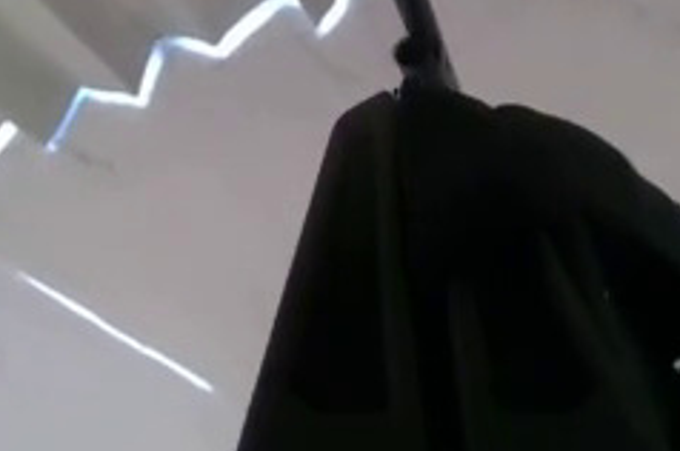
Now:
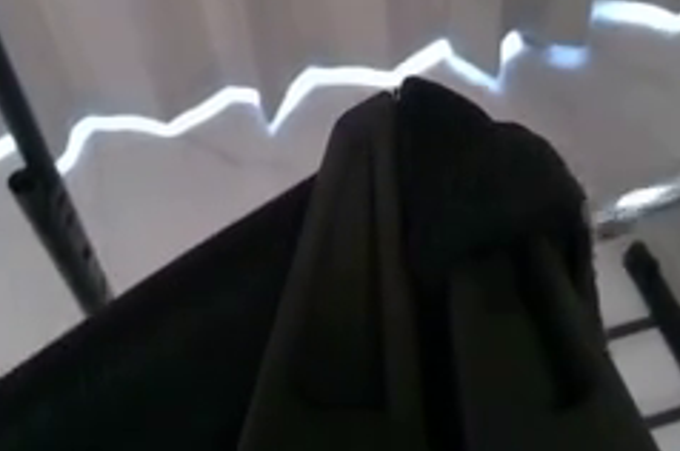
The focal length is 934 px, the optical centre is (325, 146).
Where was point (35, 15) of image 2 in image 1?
out of view
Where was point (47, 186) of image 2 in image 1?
[432, 56]
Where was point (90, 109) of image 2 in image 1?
out of view
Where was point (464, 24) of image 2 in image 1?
out of view
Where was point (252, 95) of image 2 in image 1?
out of view
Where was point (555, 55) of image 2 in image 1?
out of view
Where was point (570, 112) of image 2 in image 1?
out of view
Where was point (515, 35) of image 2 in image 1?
out of view
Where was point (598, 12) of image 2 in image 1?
out of view
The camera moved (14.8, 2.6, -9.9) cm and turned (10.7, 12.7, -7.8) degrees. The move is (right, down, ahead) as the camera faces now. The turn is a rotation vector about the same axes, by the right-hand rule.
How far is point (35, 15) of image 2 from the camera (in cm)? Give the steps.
Match in image 1: out of view, so can't triangulate
Estimated depth ≈ 151.8 cm
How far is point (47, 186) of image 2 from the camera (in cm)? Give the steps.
Match in image 1: (432, 56)
Lens distortion: small
Corrected for the turn = (432, 56) rotated by (-10.7, -12.7, 7.8) degrees = (223, 232)
Parallax in x = 223 - 47 = 176 px
Pixels from centre = 223 - 325 = -102 px
Depth = (focal length * move right - pixels from centre * move ahead) / parallax = (934 * 14.8 - (-102) * (-9.9)) / 176 = (13823.2 - 1009.8) / 176 = 12813.4 / 176 = 72.8 cm
